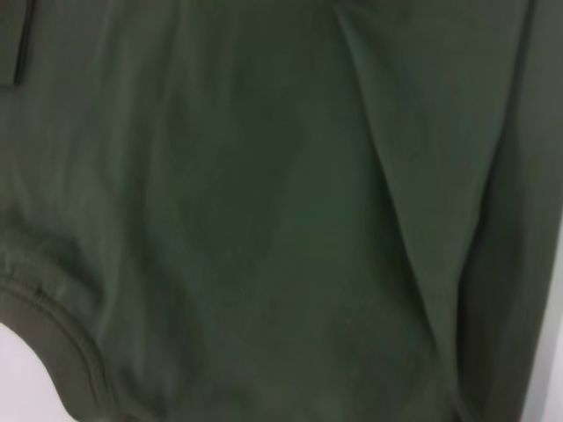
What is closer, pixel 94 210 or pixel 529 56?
pixel 529 56

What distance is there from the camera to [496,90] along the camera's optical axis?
207 millimetres

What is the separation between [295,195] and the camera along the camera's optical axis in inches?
9.27

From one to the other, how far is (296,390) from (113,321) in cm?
10.0

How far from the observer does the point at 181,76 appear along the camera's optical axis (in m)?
0.27

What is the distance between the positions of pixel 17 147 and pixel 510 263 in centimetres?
26.9

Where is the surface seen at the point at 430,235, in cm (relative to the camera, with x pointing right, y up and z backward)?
(5.6, -0.9, -20.8)

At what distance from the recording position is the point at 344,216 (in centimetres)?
22.5

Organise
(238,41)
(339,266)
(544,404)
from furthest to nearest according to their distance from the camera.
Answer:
1. (238,41)
2. (339,266)
3. (544,404)

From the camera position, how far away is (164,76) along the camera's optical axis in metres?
0.28

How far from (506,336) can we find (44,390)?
8.75 inches

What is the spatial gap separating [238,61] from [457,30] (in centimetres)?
10.1

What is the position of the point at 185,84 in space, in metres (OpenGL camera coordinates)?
(-0.051, 0.064, -0.270)

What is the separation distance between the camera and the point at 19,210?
0.30 meters

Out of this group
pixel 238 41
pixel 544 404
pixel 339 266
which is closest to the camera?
pixel 544 404

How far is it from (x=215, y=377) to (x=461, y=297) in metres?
0.11

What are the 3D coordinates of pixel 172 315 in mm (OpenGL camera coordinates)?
(-53, -48, -250)

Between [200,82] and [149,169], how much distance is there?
5.0cm

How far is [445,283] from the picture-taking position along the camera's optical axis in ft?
0.67

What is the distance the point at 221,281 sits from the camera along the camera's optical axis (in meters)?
0.24

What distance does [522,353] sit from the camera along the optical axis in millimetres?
192

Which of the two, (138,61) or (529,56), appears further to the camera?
(138,61)

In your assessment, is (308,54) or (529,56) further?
(308,54)
